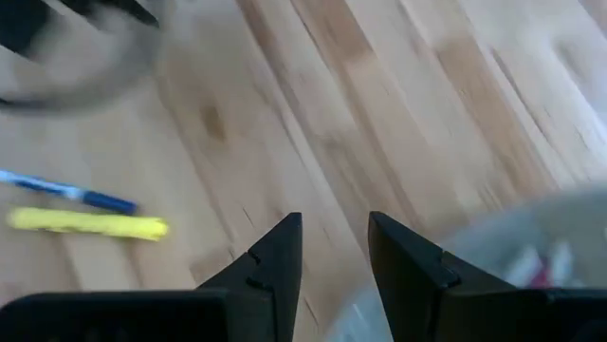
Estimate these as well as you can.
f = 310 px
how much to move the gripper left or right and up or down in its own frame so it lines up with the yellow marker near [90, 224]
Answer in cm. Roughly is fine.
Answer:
It's 19 centimeters to the left and 7 centimeters down in the gripper's frame.
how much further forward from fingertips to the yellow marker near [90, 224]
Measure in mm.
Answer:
About 124 millimeters along the axis.
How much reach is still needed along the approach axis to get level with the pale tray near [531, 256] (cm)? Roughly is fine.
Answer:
The pale tray near [531, 256]: 10 centimeters.
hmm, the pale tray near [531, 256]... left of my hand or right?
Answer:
Right, no doubt.
